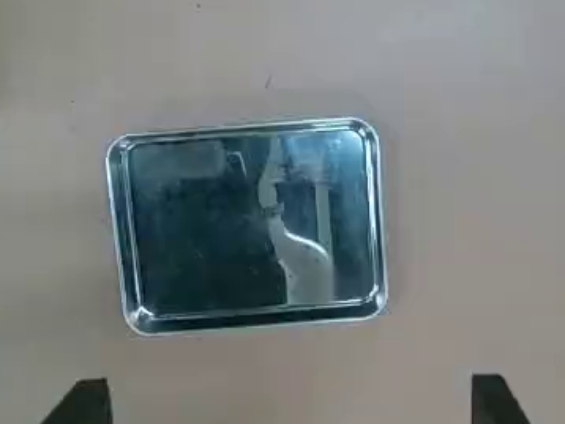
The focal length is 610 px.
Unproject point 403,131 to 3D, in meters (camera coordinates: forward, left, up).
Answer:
(0.599, -0.121, 0.080)

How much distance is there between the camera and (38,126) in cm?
61.9

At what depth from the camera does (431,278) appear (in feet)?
2.056

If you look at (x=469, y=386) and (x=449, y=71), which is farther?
(x=469, y=386)

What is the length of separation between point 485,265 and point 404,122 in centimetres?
17.1

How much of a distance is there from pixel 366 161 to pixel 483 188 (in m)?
0.123

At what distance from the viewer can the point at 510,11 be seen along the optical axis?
57.0 centimetres

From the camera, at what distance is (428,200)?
2.006ft

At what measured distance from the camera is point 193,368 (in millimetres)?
660

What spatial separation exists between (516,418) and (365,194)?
0.499 m

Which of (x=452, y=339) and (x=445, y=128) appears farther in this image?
(x=452, y=339)

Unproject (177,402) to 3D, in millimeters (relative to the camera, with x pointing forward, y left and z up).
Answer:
(669, 108, -200)

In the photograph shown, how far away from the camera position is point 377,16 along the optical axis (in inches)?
22.79

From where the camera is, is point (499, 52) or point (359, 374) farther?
point (359, 374)

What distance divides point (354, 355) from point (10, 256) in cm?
36.7

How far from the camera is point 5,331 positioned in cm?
66.3

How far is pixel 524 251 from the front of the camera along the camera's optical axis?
61.6 cm
